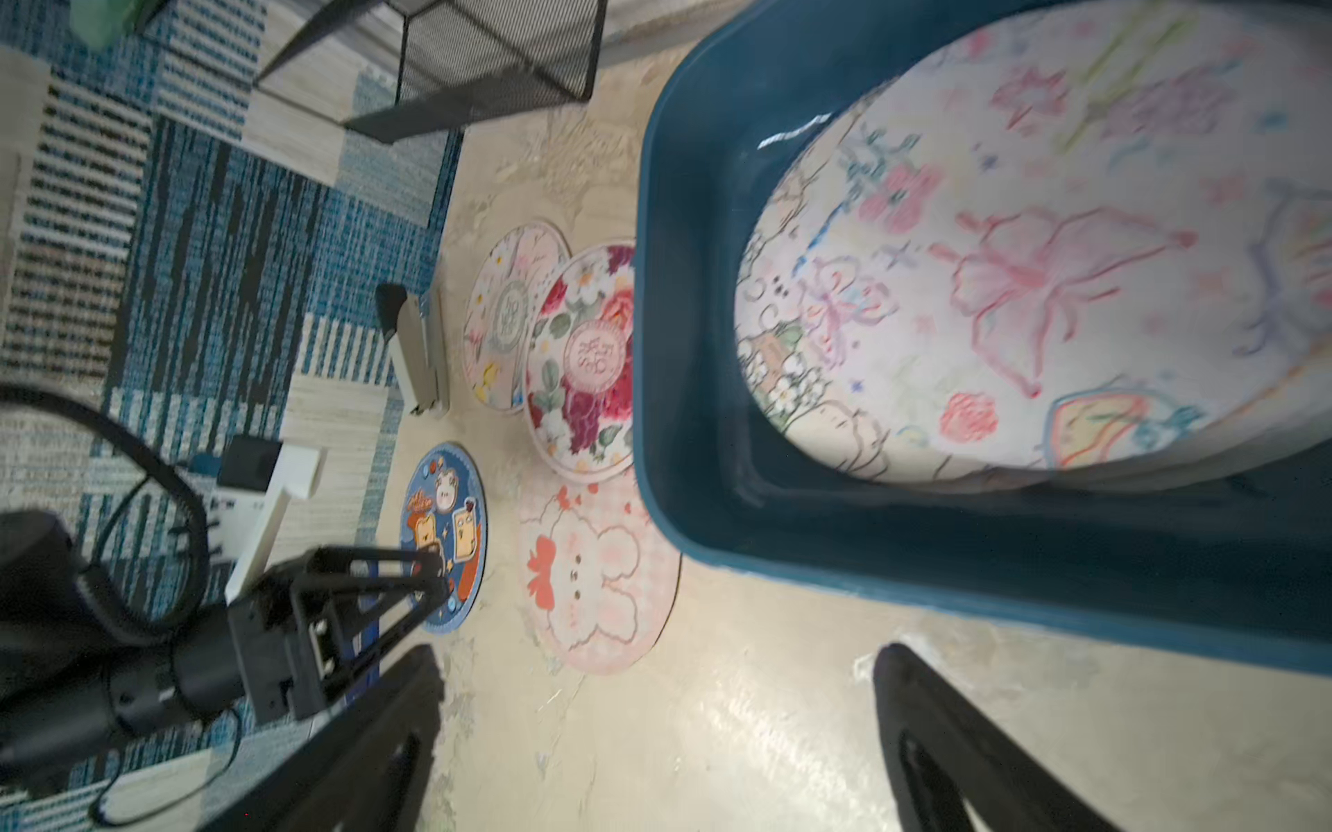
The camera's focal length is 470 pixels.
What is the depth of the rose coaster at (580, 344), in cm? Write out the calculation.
Real size ≈ 18.2 cm
Opposite edges: (577, 481), (580, 253)
Size in pixels = √((580 − 577)² + (481 − 253)²) = 228 px
Depth = focal length × real size ÷ size in pixels = 470 × 18.2 ÷ 228 = 37.5 cm
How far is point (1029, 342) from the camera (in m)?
0.173
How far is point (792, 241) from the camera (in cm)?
25.0
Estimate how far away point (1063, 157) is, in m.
0.173
